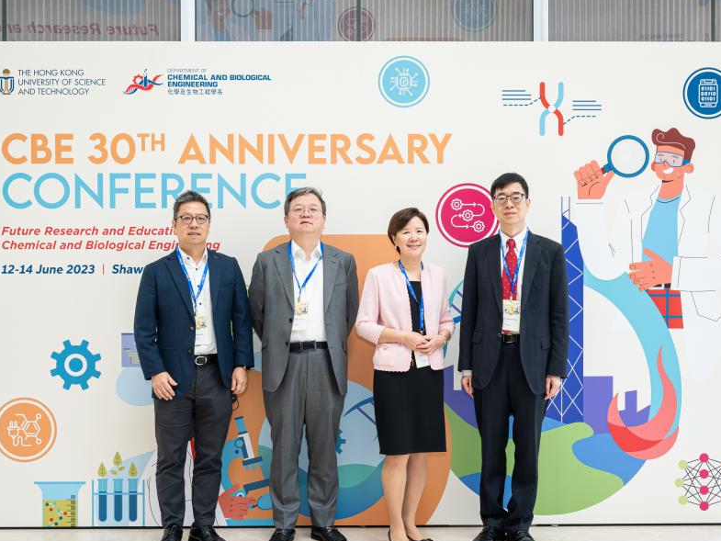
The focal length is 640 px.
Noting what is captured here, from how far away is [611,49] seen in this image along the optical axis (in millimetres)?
3699

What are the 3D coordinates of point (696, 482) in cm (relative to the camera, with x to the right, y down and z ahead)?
(194, 122, 372)

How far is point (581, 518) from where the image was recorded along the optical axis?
3.70m

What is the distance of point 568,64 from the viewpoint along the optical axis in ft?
12.2

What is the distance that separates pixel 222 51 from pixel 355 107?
2.70ft

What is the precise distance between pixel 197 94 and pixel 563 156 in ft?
6.99

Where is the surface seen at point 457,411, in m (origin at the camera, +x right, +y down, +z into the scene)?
(0.56, 0.81, 3.69)

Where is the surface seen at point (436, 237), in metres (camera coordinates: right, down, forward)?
(0.44, -0.19, 3.69)

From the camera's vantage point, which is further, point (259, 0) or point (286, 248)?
point (259, 0)

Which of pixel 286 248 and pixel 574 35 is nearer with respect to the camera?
pixel 286 248

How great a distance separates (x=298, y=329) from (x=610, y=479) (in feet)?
6.59

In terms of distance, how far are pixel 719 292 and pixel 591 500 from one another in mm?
1409

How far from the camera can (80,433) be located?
3.62m

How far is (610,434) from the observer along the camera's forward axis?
3.69 metres

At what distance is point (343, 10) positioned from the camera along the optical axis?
4.15 m

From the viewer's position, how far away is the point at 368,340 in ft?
10.4

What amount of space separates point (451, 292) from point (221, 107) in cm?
169

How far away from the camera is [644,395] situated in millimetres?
3700

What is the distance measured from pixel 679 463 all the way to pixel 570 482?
0.64 m

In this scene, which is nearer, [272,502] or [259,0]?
[272,502]

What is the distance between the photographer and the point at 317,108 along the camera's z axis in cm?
367
